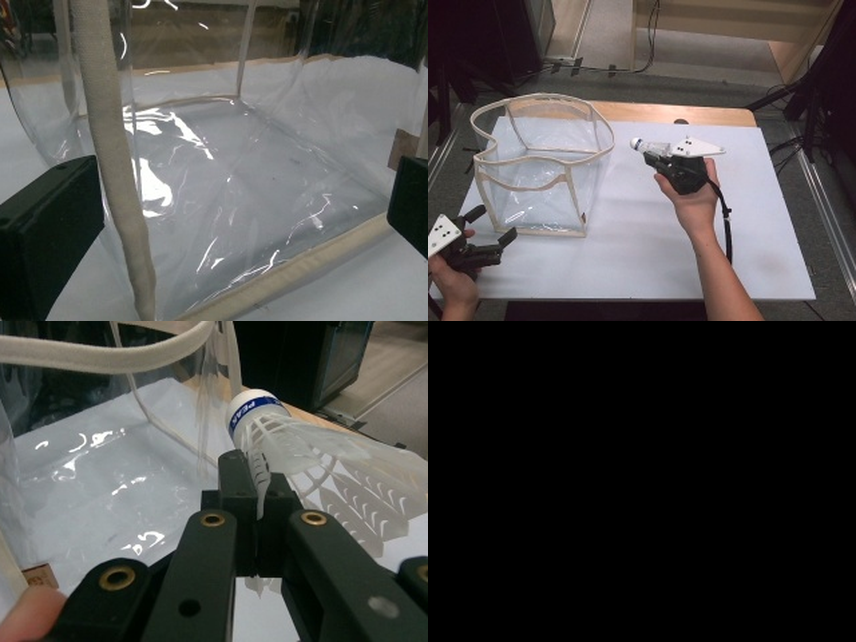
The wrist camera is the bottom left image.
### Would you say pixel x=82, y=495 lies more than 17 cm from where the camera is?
Yes

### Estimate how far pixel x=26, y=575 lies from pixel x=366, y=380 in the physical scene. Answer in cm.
242.6 cm

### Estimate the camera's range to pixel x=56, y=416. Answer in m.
0.436 m

